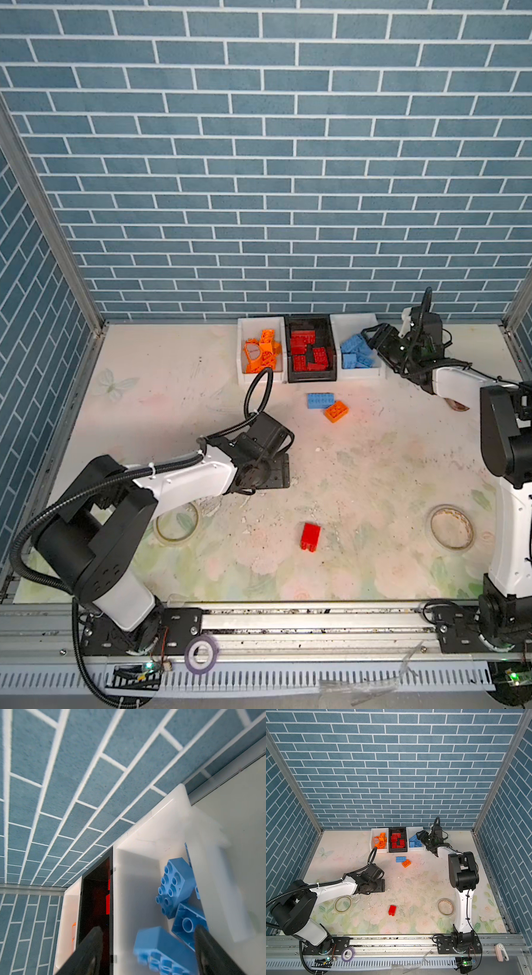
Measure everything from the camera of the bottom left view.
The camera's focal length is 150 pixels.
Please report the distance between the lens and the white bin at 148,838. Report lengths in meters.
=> 0.184m
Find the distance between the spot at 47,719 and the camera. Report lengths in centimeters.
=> 16.3cm
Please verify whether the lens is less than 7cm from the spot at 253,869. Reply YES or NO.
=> NO
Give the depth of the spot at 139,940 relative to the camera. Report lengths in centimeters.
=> 13.2cm
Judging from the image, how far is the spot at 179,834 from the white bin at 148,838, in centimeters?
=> 3.8cm
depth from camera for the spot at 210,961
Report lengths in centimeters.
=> 6.7cm
